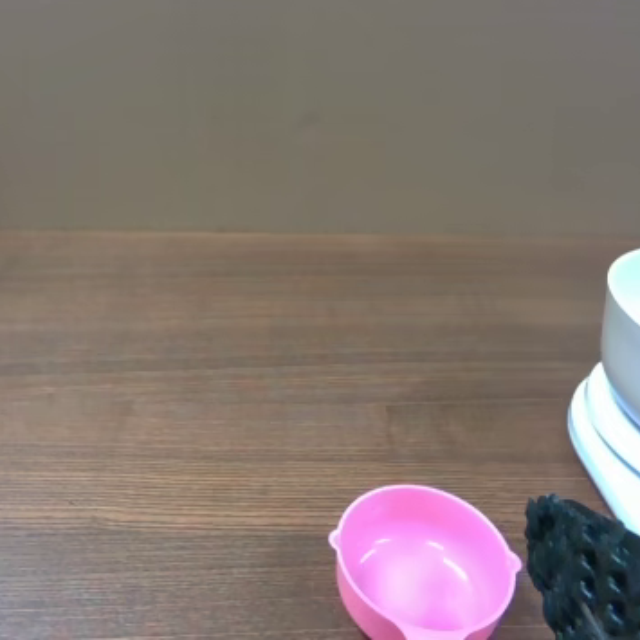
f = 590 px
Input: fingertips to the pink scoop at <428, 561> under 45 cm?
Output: yes
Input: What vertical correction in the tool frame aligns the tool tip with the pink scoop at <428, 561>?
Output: 14.6 cm down
